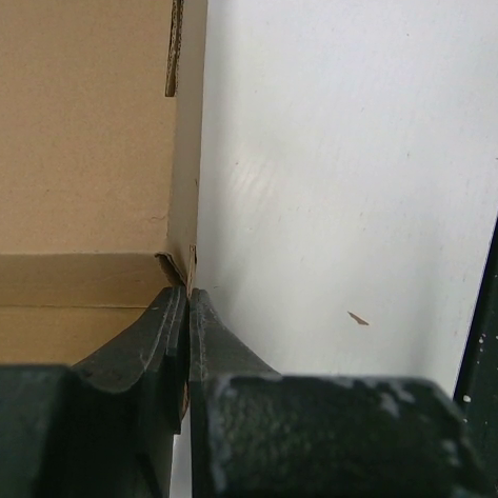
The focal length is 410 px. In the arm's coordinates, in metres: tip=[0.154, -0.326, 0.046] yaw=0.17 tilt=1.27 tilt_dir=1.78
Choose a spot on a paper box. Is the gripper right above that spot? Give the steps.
Paper box: pixel (19, 130)
Spot straight below the gripper: (200, 317)
Error right in the image ~ -0.060 m
Error up in the image ~ 0.056 m
Image right, in the arm's axes = (cos(yaw), sin(yaw)) = (cos(0.17), sin(0.17)) = (0.986, 0.169)
Image up, in the arm's axes = (-sin(yaw), cos(yaw)) = (-0.169, 0.986)
Move = error right * image right + error up * image up = -0.060 * (0.986, 0.169) + 0.056 * (-0.169, 0.986) = (-0.069, 0.045) m
New position = tip + move = (0.154, -0.326) + (-0.069, 0.045) = (0.085, -0.281) m
Length of the move = sqrt((-0.069)**2 + 0.045**2) = 0.082 m
Lined up (within 0.02 m)? 0.082 >= 0.02, so no
